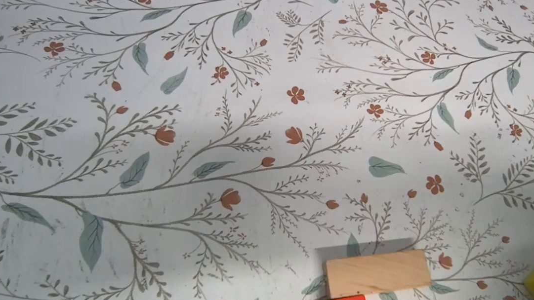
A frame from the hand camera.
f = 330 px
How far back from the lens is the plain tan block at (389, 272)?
The camera is 23.6 centimetres from the plain tan block at (389, 272).
